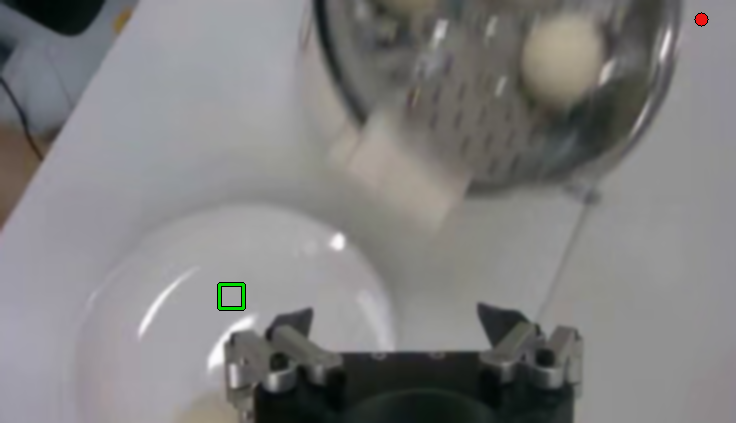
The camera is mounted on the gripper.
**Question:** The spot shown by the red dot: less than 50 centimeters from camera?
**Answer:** No.

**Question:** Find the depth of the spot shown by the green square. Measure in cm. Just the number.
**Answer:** 42.0

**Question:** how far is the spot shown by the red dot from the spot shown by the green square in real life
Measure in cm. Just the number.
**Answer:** 78.9

